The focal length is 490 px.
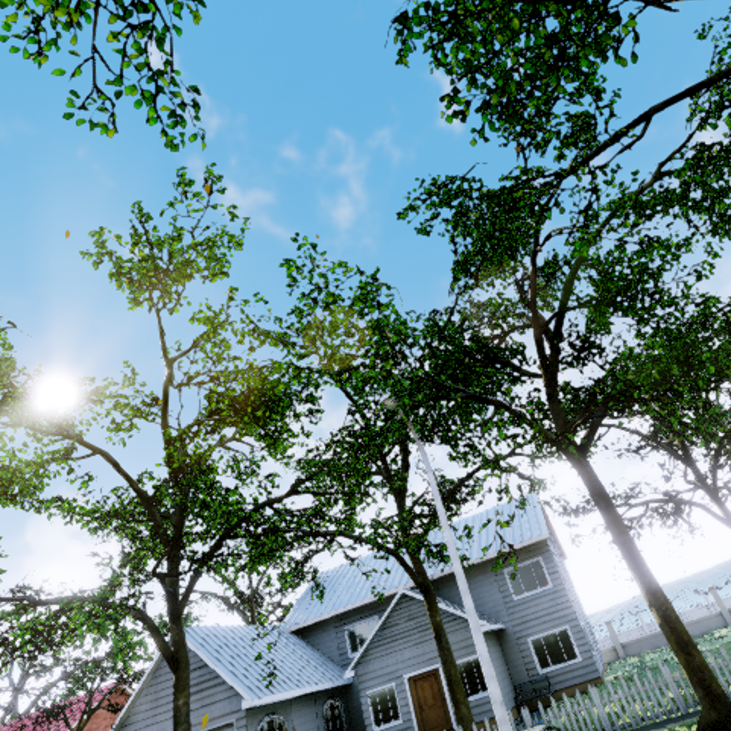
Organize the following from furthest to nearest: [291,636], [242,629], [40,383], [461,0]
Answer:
[291,636], [242,629], [40,383], [461,0]

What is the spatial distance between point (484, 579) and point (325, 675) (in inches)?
341

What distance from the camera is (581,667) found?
21909 millimetres

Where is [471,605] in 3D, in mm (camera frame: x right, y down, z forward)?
(2716, 5828, 12363)

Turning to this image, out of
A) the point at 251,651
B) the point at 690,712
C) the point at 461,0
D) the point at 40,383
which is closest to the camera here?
the point at 461,0

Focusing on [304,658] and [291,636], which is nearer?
[304,658]

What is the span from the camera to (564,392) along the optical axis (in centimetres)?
1678

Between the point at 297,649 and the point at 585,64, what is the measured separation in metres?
28.2

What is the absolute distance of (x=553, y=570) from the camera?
23809 mm

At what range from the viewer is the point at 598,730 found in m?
13.3

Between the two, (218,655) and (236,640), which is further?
(236,640)

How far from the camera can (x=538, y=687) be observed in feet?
73.3

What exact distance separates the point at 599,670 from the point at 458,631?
6617 mm

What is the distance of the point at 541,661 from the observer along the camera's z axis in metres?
22.7

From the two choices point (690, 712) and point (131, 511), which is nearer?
point (690, 712)

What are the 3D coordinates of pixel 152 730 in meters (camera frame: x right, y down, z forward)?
(-7.92, 13.75, 20.85)

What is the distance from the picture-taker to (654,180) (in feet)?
42.4

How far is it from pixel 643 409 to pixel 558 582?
53.3 ft

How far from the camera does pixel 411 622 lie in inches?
904

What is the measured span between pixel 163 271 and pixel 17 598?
1174 cm

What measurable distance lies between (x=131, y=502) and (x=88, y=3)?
19.0 metres

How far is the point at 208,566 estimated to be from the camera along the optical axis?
632 inches

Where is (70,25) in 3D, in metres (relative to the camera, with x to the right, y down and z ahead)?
(-2.72, -3.20, 4.54)
